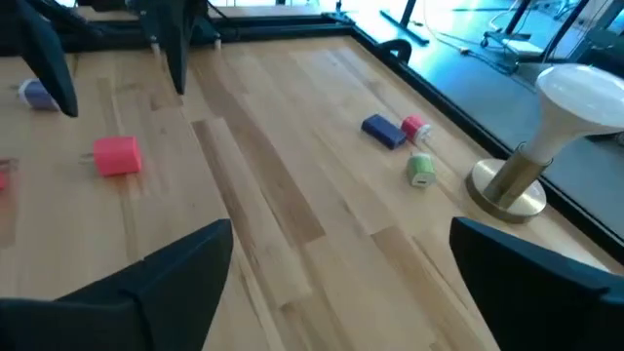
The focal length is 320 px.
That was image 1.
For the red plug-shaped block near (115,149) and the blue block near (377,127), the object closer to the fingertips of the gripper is the red plug-shaped block.
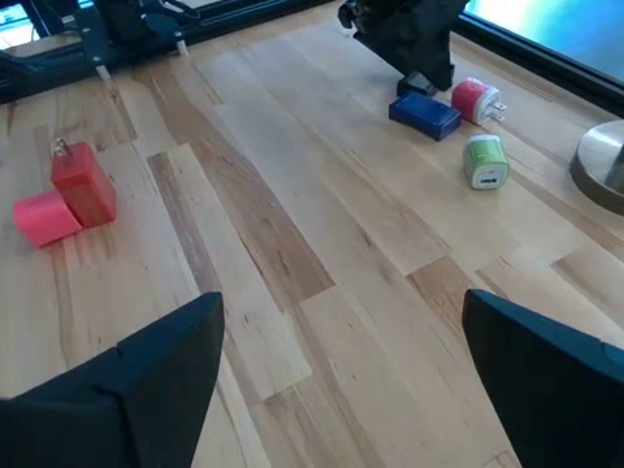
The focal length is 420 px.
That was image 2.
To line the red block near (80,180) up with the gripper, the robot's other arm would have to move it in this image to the right.
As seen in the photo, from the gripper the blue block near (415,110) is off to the right.
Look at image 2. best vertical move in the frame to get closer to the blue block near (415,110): up
